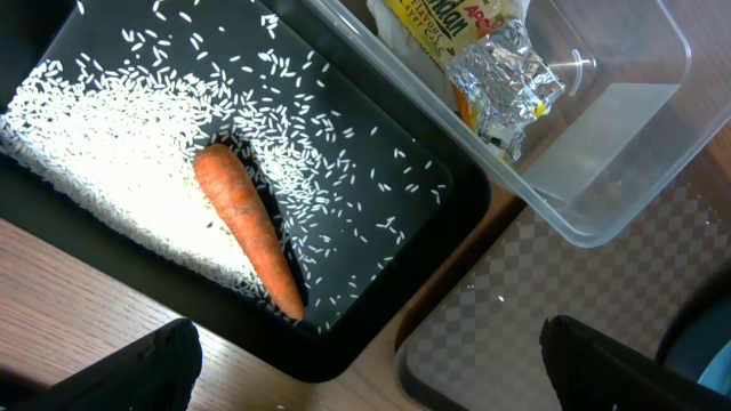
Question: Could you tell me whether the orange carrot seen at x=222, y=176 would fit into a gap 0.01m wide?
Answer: no

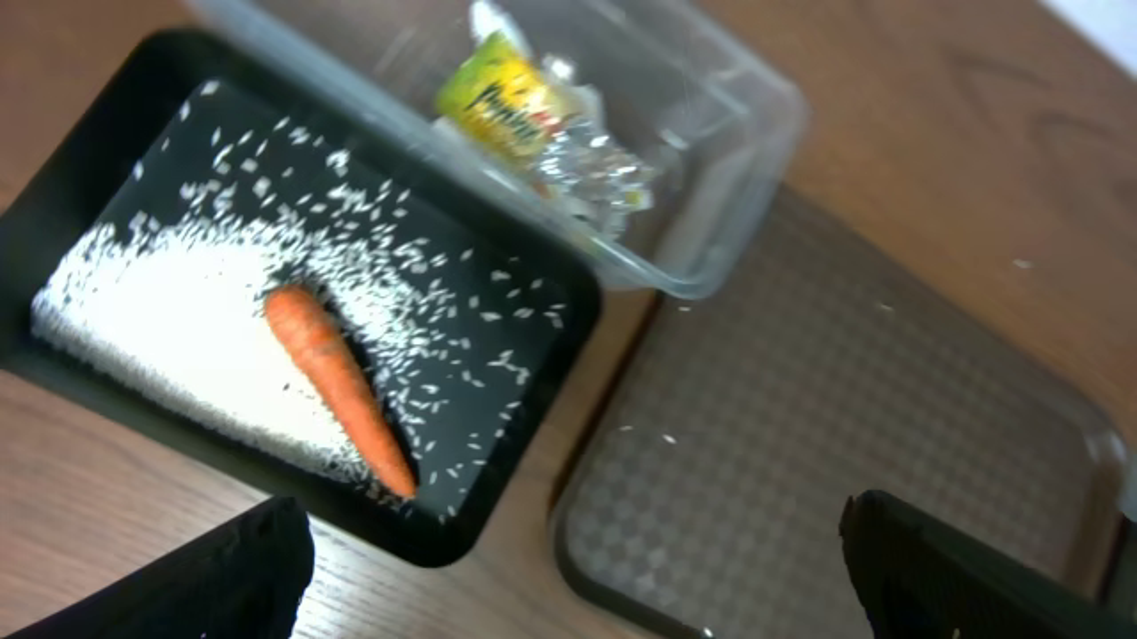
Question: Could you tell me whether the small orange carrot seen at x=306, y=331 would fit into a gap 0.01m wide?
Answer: no

